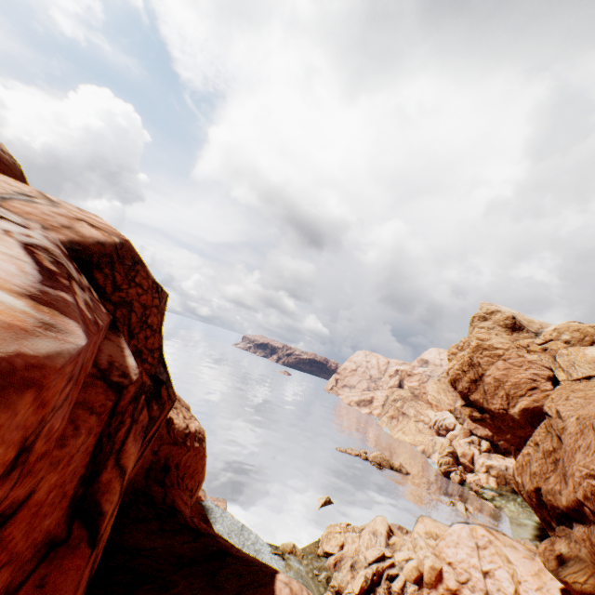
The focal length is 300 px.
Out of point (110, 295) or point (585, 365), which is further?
point (585, 365)

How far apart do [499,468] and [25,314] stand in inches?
3856

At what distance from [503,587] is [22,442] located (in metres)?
36.0

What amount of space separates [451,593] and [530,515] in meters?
55.1

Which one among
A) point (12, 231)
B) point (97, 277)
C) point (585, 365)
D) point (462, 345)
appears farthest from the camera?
point (462, 345)

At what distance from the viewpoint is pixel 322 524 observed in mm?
39469

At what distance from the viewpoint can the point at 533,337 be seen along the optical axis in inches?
2371

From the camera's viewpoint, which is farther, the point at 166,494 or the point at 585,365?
the point at 585,365

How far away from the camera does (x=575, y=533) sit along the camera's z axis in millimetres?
18656

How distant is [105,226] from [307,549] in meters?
39.8

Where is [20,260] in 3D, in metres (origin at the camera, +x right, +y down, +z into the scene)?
(-3.85, -0.51, 4.14)

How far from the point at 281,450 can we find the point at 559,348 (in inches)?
2173

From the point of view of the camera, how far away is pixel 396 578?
27.3 meters

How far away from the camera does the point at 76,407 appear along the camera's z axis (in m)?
4.79

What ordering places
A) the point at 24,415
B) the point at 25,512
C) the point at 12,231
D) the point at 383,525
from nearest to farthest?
the point at 24,415 → the point at 25,512 → the point at 12,231 → the point at 383,525

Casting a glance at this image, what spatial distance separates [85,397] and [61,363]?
2694 mm

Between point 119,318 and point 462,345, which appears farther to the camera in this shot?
point 462,345

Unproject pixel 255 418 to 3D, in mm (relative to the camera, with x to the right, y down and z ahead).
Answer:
(-10708, 30713, 75312)

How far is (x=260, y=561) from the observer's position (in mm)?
9523

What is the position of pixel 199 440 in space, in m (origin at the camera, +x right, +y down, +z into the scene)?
(-5.38, 7.83, 16.33)

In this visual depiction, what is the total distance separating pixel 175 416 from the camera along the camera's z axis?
15984mm

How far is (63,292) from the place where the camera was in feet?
13.6

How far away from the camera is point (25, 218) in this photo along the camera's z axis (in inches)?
260
